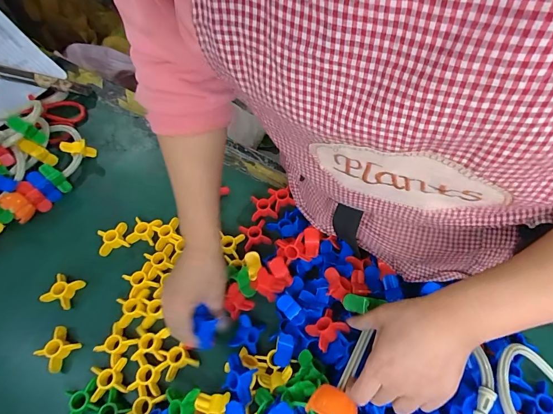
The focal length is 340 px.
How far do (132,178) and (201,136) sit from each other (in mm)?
305

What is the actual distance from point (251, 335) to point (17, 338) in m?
0.314

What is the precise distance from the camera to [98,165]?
0.621 meters

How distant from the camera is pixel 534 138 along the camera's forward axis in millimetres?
139

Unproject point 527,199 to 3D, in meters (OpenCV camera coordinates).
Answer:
(0.145, -0.004, 0.185)

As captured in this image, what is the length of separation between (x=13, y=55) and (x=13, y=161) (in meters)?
0.295

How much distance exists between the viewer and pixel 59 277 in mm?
494

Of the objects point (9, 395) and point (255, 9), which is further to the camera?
point (9, 395)

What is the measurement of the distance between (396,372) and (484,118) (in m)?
0.231

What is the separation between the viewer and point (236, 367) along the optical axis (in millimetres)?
396

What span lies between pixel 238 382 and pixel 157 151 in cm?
43.9

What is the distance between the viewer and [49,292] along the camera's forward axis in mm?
483

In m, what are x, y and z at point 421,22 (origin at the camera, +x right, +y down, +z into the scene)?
(0.060, -0.076, 0.135)

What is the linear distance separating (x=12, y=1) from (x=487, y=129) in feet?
5.308

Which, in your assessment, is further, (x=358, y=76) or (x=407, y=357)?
(x=407, y=357)

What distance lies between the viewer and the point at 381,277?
0.439m

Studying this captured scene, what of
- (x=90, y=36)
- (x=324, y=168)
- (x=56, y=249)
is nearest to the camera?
(x=324, y=168)

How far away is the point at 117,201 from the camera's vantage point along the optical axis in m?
0.579

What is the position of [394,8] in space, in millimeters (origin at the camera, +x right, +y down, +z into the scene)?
(50, -83, 138)

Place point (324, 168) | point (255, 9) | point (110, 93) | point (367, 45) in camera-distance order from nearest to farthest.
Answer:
point (367, 45)
point (255, 9)
point (324, 168)
point (110, 93)

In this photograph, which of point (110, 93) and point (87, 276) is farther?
point (110, 93)

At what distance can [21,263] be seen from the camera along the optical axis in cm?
51.7

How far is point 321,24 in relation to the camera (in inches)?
6.14
